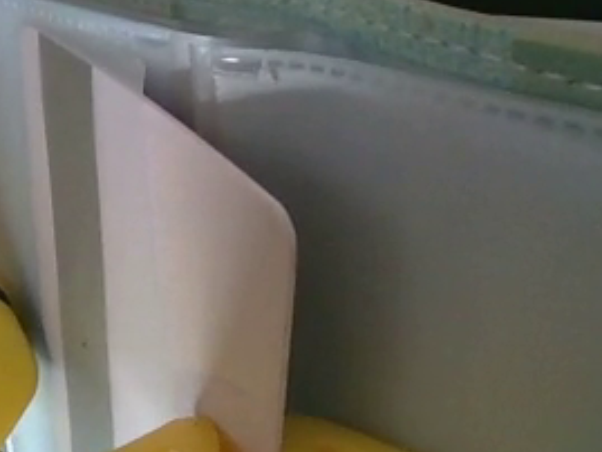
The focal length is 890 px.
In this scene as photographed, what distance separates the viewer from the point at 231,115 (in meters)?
0.087

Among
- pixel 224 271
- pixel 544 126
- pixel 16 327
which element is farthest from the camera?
pixel 16 327

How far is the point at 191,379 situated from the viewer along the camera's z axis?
3.82 inches

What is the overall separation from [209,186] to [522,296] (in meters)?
0.031

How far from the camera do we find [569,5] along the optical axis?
0.068 metres

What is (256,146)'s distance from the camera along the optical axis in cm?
8.6

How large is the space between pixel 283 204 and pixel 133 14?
0.027 m

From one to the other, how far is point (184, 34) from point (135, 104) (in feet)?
0.035

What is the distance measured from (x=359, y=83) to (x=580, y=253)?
23 mm

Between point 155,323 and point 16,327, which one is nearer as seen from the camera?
point 155,323

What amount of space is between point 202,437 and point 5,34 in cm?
6.2

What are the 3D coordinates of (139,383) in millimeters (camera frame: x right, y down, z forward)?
(-20, 19, 109)

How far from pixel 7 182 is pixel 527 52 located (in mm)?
85

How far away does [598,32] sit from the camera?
2.66 inches

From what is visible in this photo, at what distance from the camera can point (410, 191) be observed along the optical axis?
0.249 feet

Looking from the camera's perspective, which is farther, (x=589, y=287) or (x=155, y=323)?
(x=155, y=323)

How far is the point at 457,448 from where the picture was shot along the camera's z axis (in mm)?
81

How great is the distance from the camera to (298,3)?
0.083 m

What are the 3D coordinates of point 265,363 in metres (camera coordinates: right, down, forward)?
(-0.003, 0.013, 0.084)

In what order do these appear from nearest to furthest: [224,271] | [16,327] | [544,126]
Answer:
1. [544,126]
2. [224,271]
3. [16,327]

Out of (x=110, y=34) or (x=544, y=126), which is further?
(x=110, y=34)

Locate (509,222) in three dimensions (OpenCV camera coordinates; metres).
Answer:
(0.016, 0.000, 0.071)

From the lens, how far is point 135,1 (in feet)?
0.317
